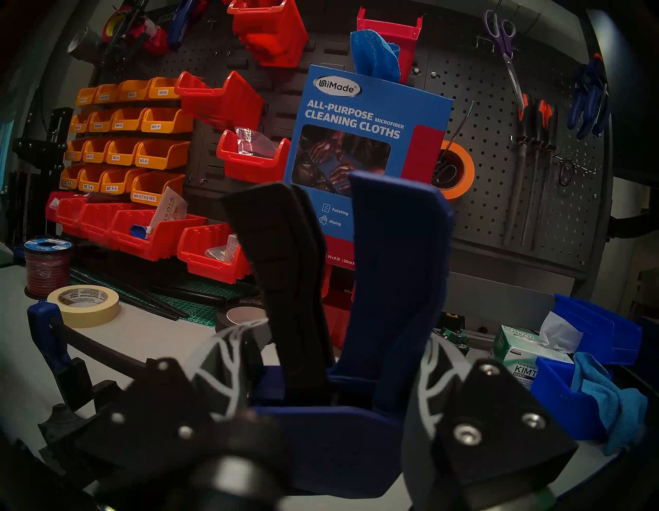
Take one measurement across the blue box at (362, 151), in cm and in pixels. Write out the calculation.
Real size ≈ 23.3 cm
Endpoints: (332, 264), (382, 80)
Size in the image = √((382 − 332)² + (264 − 80)²) = 191 px
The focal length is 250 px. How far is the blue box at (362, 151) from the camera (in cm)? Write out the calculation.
Distance = focal length × real size / size in the image = 250 × 23.3 / 191 = 30.5 cm
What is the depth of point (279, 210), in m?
0.076
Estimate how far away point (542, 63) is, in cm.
41.1
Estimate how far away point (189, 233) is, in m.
0.390
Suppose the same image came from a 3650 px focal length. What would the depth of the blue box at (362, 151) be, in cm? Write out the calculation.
Distance = focal length × real size / size in the image = 3650 × 23.3 / 191 = 445.3 cm
